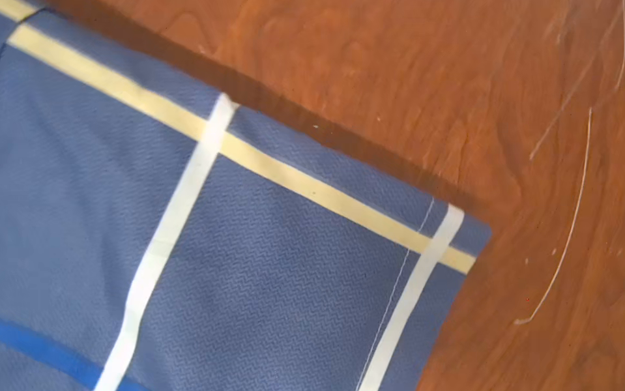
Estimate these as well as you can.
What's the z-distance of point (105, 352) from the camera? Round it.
0.19 meters.
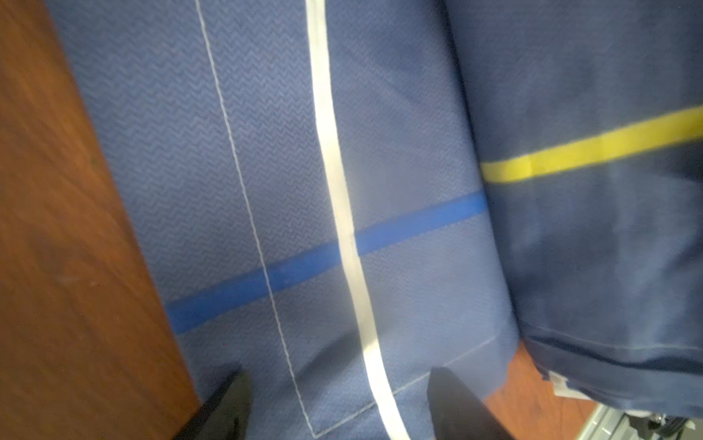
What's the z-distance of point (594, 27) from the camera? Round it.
0.09 meters.
